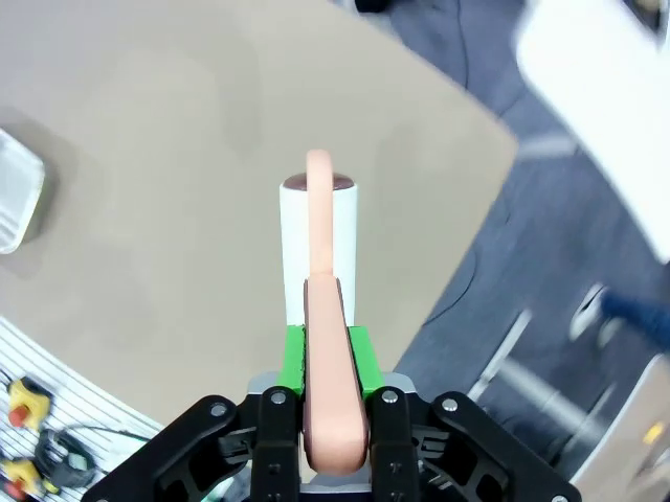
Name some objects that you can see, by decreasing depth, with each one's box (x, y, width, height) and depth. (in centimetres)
white shoe: [597, 318, 27, 31], 175.6 cm
white shoe: [568, 283, 37, 58], 169.3 cm
white table: [0, 0, 515, 423], 40.9 cm
white plastic container: [0, 130, 45, 124], 36.5 cm

